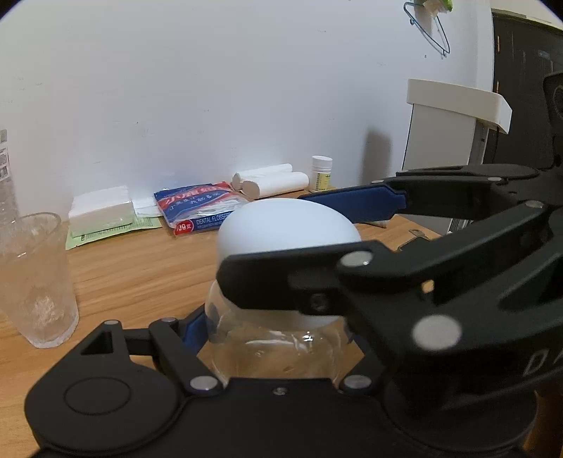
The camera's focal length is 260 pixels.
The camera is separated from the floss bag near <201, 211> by 31.1 cm.
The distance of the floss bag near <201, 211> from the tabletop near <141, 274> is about 11.7 cm.
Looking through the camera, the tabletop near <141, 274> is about 22.3 cm away.
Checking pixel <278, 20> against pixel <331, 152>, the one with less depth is pixel <278, 20>.
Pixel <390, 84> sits 61.0 cm from the camera.
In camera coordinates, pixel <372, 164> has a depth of 69.8 cm.
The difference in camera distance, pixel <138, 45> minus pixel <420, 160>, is -25.5 cm.
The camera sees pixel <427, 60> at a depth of 66.9 cm.
